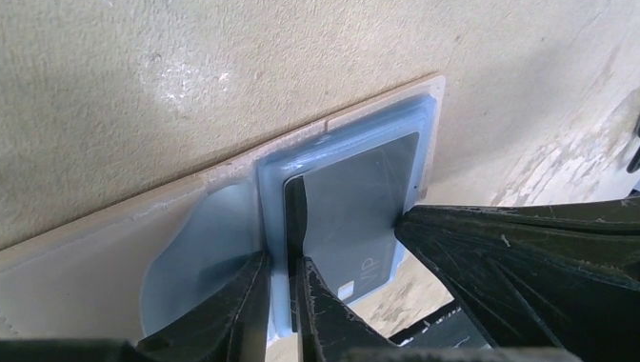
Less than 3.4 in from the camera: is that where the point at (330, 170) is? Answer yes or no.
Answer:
no
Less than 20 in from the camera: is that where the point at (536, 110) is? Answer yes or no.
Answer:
yes
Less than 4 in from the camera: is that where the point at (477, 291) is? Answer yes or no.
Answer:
no
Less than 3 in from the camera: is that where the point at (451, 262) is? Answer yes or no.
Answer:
no
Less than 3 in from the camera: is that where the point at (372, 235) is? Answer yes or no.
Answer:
no
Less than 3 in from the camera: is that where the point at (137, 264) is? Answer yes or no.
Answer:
no
